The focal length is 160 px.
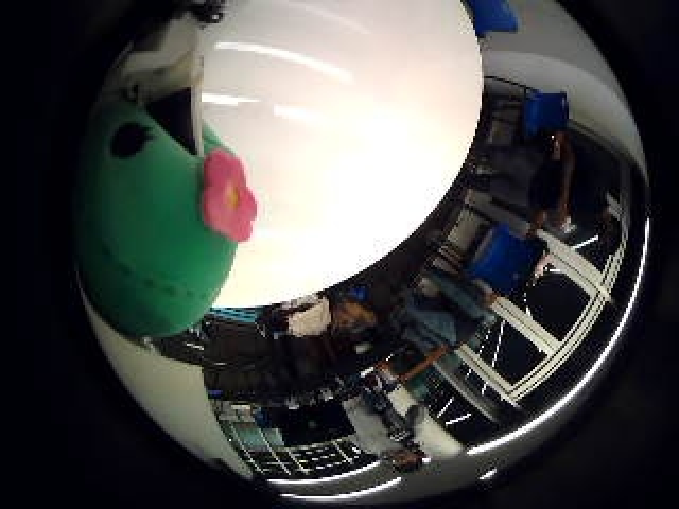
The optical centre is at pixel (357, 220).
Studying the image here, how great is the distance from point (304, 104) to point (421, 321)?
4.440 ft

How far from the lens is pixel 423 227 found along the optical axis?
1750 mm

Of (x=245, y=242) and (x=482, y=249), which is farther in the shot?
(x=482, y=249)

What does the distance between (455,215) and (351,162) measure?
213.3 cm

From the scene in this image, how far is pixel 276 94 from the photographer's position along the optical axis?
15.1cm

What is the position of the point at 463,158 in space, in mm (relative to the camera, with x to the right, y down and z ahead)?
(287, -168, 385)

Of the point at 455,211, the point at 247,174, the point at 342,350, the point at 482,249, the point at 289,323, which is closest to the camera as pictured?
the point at 247,174

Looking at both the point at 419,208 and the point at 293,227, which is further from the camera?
the point at 419,208

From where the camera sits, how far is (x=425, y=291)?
2.246 meters

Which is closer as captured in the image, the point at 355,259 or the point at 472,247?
the point at 355,259

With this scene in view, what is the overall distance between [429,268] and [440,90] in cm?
130.2

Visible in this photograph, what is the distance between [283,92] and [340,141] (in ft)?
0.345

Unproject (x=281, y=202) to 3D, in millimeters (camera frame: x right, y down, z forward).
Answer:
(-118, -22, 217)

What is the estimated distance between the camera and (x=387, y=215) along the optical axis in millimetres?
330

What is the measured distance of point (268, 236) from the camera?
0.227 meters

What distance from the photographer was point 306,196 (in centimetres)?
23.2

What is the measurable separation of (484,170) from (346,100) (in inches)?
96.20

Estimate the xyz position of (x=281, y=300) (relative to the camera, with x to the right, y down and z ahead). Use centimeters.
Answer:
(-17.0, 17.4, 28.8)

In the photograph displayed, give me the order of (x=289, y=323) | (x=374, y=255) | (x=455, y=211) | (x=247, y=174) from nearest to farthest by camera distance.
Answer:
(x=247, y=174), (x=374, y=255), (x=289, y=323), (x=455, y=211)

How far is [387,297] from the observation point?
79.80 inches

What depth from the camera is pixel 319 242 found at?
10.95 inches

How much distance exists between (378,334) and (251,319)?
51.03 inches

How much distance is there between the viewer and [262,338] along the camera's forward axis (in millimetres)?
1246
